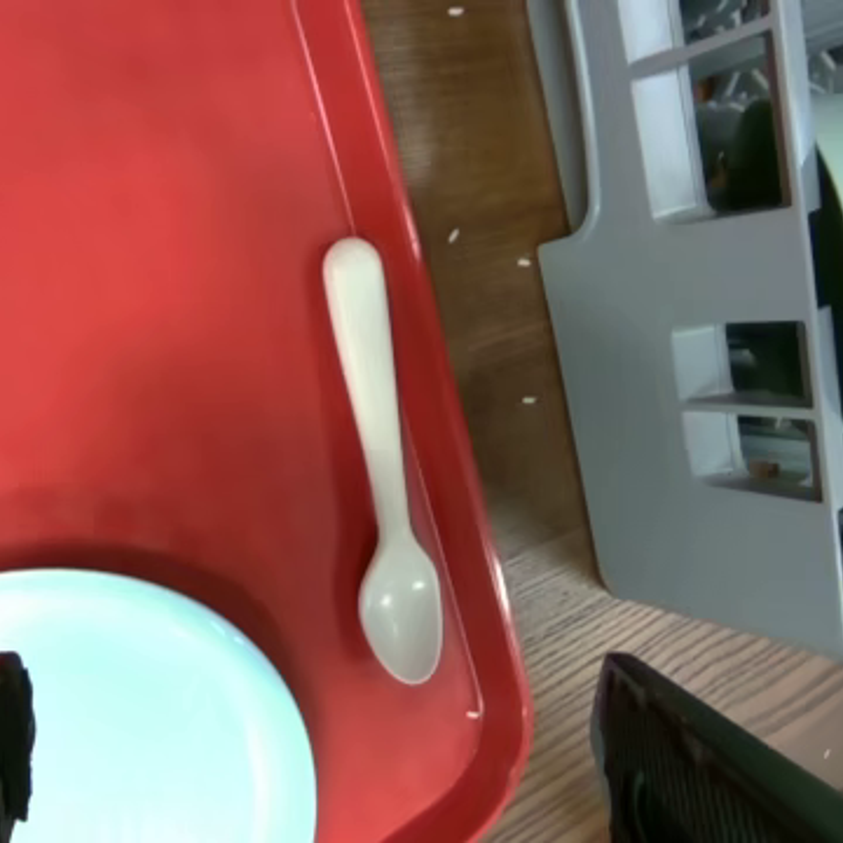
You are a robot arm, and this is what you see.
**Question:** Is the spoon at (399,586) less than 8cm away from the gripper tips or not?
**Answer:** No.

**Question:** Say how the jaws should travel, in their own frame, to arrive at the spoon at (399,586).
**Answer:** 2.9cm to the right / 10.1cm down / 14.9cm forward.

